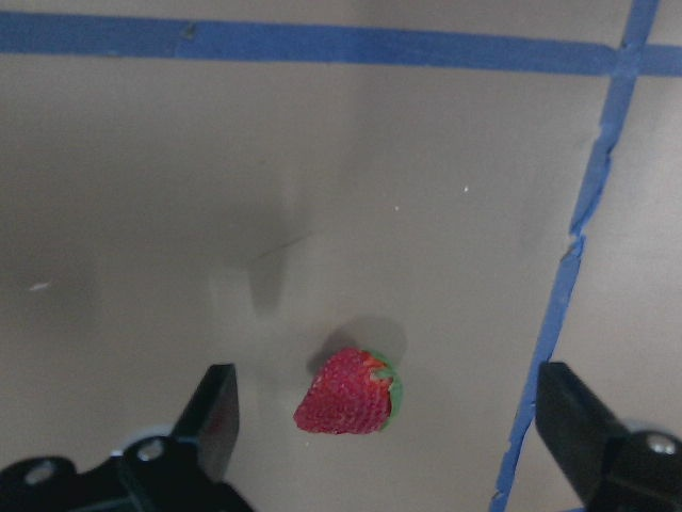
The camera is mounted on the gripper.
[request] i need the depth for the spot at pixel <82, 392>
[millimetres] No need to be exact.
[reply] 173 mm
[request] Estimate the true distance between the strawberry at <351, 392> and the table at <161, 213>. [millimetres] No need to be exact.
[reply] 84 mm
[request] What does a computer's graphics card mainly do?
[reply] It produces the images that are shown on the screen.
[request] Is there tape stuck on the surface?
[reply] Yes, there is.
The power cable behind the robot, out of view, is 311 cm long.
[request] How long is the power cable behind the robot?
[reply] The power cable behind the robot is 311 cm long.
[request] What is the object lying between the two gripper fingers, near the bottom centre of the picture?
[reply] A strawberry
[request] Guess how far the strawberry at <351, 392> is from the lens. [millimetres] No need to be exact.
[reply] 169 mm
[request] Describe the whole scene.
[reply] A red strawberry with green leaves lies on a plain greyish surface. Strips of blue tape run across the top and down the right side. The black fingers of a gripper reach in from the two lower corners.
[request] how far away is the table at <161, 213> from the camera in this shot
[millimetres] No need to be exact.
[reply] 151 mm
